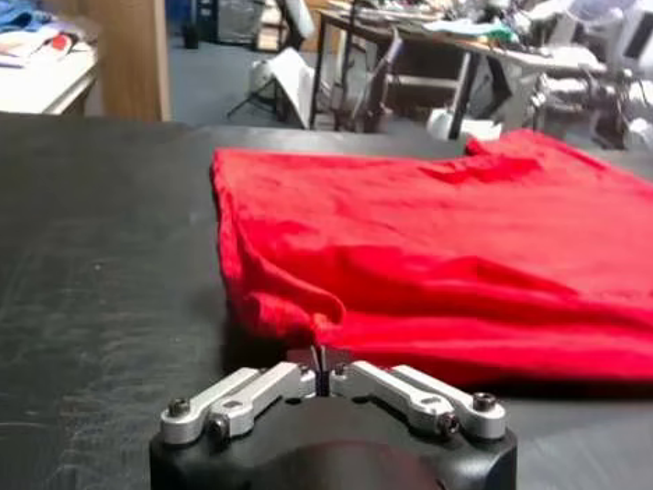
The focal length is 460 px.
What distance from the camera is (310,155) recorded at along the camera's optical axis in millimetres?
452

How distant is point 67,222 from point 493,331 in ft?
0.944

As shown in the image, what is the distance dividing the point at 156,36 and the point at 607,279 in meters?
0.825

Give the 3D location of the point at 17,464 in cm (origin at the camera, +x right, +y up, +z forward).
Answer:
(-11.6, -8.2, 16.4)

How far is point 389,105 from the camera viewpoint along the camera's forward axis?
3.974 m

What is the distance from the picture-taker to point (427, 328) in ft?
0.830

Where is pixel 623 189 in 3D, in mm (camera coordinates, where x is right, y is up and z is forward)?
(327, 62, 523)

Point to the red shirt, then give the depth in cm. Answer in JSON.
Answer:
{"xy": [480, 268], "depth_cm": 30.0}

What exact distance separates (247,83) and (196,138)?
3.913 m

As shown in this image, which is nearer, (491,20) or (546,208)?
(546,208)

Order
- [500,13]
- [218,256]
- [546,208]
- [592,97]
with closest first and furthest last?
[218,256] → [546,208] → [592,97] → [500,13]

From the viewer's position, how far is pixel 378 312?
267 millimetres

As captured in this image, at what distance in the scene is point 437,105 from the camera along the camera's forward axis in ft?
12.741

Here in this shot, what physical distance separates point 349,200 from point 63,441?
0.919 feet

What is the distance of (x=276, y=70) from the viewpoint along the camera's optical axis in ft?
9.751

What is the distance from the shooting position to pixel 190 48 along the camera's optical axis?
5.203m

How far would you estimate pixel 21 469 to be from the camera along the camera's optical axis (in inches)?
6.41

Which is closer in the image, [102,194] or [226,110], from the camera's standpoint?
[102,194]
